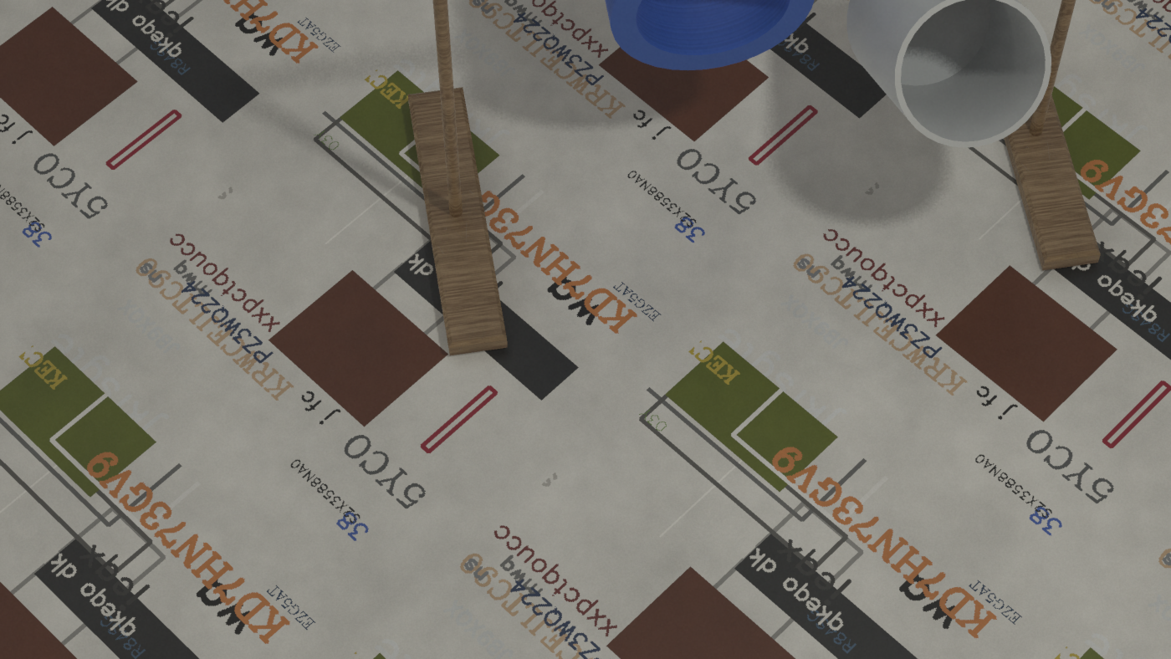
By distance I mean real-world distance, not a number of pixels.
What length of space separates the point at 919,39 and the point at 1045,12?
0.162 meters

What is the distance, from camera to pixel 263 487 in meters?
1.377

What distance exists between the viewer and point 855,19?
1369 mm

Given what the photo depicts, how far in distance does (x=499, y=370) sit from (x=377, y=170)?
5.51 inches

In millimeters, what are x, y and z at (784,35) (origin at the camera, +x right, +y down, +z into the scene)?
(99, -145, 1356)

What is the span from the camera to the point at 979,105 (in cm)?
135.5

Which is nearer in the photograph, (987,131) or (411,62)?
(987,131)

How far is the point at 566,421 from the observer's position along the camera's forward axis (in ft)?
4.581

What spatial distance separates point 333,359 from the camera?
1414 mm

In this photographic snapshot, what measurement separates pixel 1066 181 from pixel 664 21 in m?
0.246

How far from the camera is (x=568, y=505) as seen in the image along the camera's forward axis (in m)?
1.372

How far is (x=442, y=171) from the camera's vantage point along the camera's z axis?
4.782 feet

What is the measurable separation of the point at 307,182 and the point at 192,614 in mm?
255

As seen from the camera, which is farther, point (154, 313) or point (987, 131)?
point (154, 313)

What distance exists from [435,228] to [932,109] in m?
0.269

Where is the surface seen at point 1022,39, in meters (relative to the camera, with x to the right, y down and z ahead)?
(0.213, -0.141, 1.340)

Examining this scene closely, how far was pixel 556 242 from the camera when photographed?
1.449 m

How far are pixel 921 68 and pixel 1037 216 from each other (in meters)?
0.110

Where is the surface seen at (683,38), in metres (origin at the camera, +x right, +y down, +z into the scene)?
(0.049, -0.145, 1.362)

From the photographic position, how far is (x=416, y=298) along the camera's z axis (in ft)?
4.700
